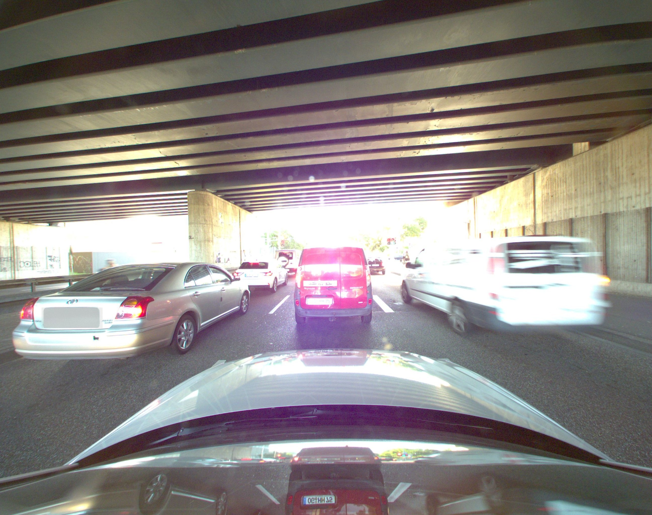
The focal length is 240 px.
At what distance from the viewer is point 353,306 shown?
519 centimetres

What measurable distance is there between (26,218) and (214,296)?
27819 millimetres

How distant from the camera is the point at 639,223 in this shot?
6.74 metres

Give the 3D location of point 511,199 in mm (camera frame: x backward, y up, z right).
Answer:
(-11528, 2665, 8546)

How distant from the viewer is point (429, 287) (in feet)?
19.7

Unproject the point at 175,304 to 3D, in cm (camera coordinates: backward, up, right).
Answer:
(-368, -72, -233)

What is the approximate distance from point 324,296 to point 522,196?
10.9 m

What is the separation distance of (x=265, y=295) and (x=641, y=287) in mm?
11569

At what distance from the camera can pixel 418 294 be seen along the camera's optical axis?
6.80 metres

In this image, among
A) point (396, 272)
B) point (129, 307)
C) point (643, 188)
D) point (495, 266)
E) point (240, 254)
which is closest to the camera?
point (129, 307)

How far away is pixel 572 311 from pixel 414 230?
70.1 m

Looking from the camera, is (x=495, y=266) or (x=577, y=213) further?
(x=577, y=213)

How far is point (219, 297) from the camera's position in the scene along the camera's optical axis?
502 centimetres

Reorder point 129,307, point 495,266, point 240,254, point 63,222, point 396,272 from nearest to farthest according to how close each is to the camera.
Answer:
point 129,307
point 495,266
point 240,254
point 396,272
point 63,222

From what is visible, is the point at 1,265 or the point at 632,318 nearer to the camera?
the point at 632,318

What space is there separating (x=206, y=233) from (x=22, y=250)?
68.4ft

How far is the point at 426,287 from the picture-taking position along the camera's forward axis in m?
6.18

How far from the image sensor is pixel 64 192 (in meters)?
14.7

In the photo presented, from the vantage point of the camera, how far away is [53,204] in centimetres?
1576

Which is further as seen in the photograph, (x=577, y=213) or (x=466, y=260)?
(x=577, y=213)

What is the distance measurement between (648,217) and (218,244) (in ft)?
53.6

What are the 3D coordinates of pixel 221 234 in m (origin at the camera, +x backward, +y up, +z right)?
(-13.90, 1.21, -6.22)

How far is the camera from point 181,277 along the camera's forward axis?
4.05 m
